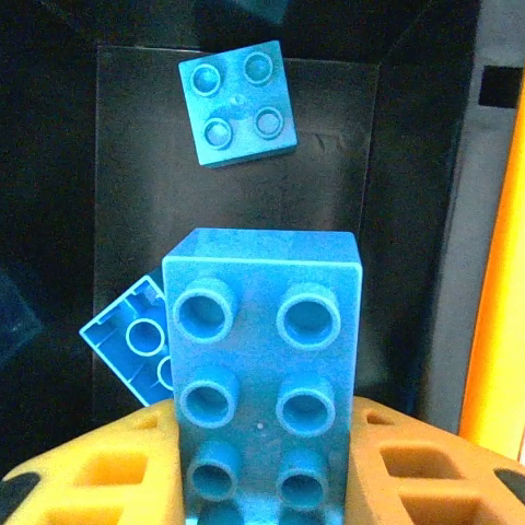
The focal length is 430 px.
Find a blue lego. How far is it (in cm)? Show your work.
Location: (235, 90)
Edge pixels: (228, 51), (250, 158)
Size in pixels = sqrt((250 - 228)^2 + (158 - 51)^2) = 109 px
Actual size: about 3.2 cm
Distance = focal length * actual size / size in pixels = 430 * 3.2 / 109 = 12.6 cm
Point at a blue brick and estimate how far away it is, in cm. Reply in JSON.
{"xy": [126, 334], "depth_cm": 13.7}
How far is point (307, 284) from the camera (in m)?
0.064
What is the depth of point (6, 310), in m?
0.113
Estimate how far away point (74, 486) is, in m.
0.061
